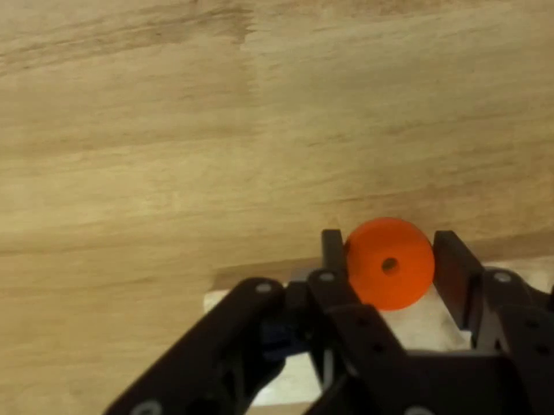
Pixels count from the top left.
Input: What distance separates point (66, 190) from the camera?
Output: 22.2 cm
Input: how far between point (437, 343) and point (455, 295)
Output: 5.3 cm
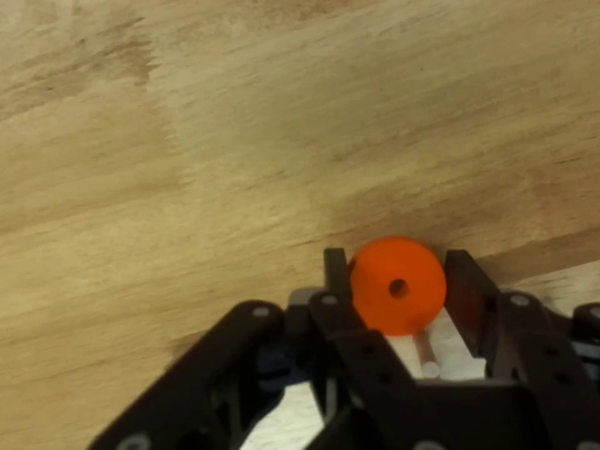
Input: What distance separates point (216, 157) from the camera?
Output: 19.0 cm
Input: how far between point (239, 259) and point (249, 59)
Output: 8.1 cm
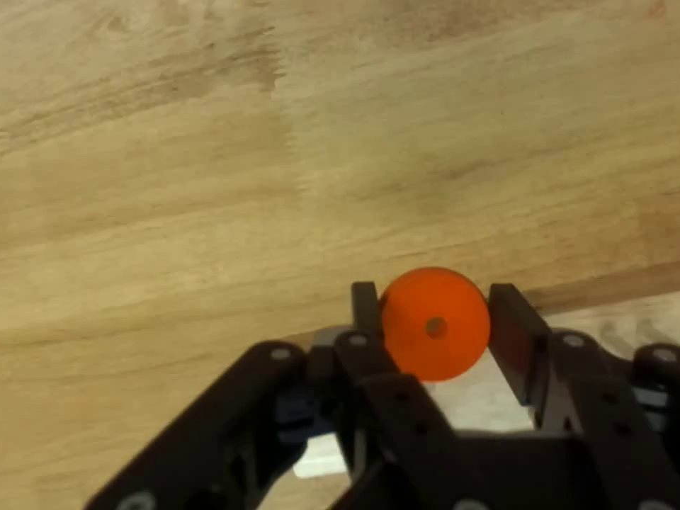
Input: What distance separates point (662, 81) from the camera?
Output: 20.3 cm
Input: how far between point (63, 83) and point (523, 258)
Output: 21.3 cm
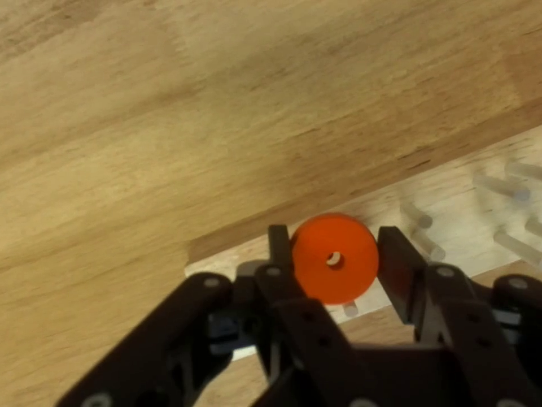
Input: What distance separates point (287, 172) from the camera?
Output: 20.0 cm
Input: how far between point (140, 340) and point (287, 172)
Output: 12.2 cm
